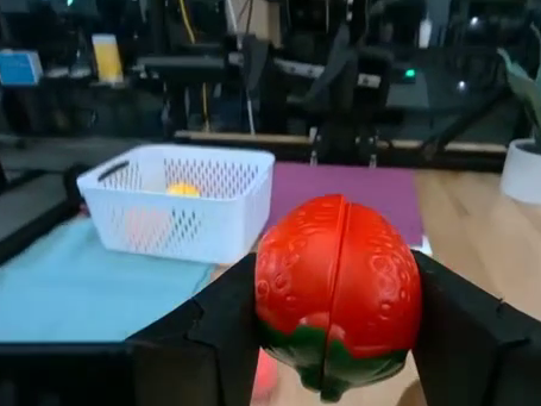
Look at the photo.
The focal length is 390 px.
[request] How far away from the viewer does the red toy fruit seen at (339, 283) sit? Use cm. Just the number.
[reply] 7.8
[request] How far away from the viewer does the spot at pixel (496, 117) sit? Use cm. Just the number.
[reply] 68.1
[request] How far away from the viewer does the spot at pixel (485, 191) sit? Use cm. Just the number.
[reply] 58.2
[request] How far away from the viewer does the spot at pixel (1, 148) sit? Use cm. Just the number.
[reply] 343.8
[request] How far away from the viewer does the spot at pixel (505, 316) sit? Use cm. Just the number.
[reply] 6.7
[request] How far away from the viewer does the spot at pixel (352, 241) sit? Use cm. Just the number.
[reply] 8.3
